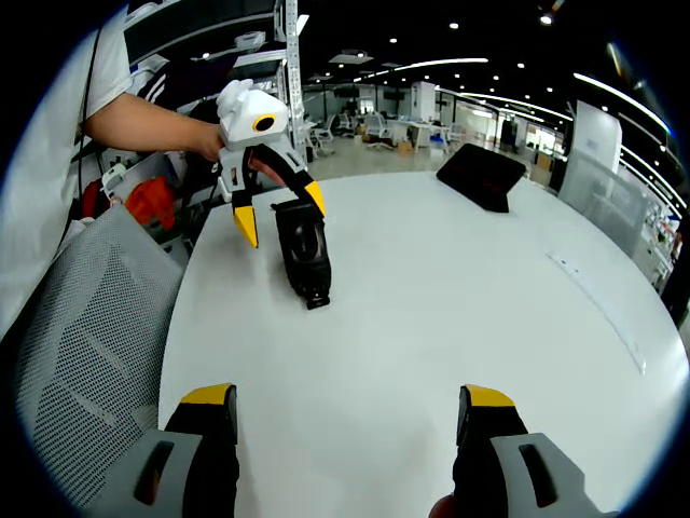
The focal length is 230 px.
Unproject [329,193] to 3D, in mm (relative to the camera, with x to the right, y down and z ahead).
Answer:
(-42, -169, 463)

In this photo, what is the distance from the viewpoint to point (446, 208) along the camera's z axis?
0.400 metres

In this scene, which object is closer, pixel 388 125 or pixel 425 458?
pixel 425 458

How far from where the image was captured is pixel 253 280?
265mm

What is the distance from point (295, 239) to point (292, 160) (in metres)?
0.122

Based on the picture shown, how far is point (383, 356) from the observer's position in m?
0.183

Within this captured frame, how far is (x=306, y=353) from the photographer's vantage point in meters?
0.188

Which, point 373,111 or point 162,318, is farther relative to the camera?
point 373,111

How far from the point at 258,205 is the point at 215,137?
228 millimetres

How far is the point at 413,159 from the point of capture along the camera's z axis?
337.3 cm

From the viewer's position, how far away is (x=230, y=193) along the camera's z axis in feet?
0.752

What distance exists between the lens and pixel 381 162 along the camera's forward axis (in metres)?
3.154

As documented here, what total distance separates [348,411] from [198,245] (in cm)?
36.4

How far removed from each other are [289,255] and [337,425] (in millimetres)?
163

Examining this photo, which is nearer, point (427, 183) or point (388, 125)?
point (427, 183)

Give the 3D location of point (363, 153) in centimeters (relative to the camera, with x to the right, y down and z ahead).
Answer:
(26.1, -209.8, 361.4)

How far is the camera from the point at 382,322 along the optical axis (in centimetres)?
21.1
